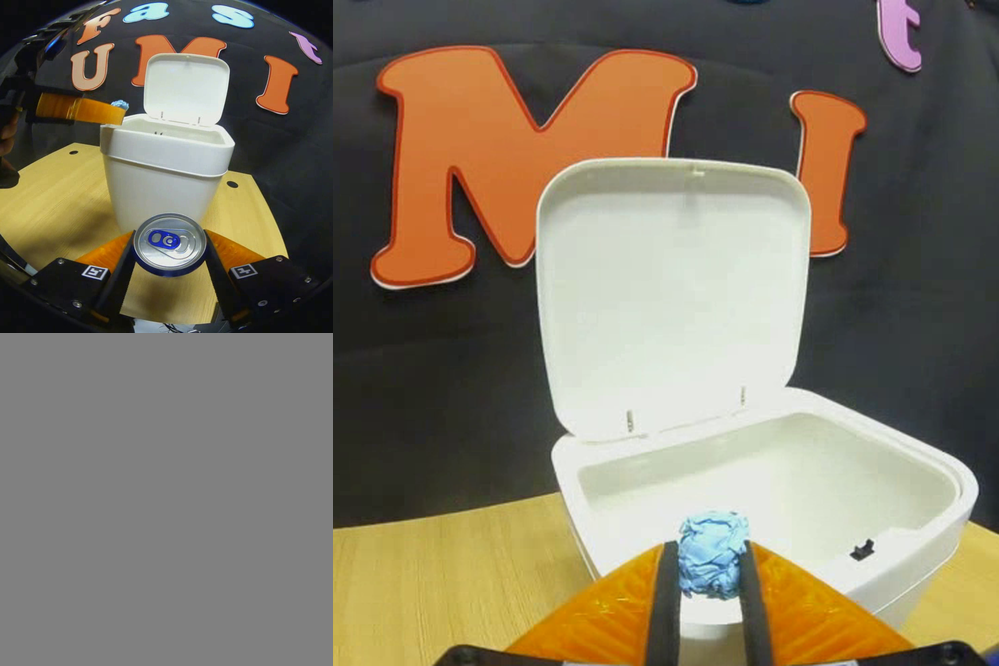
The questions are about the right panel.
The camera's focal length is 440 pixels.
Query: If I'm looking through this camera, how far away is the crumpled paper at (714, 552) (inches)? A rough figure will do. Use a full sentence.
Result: The crumpled paper at (714, 552) is at a depth of 5 inches.
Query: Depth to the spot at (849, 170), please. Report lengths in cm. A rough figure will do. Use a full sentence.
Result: The distance between the lens and the spot at (849, 170) is 61 centimetres.
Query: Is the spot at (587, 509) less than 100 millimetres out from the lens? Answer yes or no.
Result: No
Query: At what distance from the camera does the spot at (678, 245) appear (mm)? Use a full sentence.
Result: The camera is separated from the spot at (678, 245) by 275 millimetres.
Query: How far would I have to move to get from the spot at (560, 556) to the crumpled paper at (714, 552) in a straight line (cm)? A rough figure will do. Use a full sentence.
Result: The vector from the spot at (560, 556) to the crumpled paper at (714, 552) has a length of 51 centimetres.
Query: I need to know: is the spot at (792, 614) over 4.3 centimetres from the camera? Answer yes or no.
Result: Yes
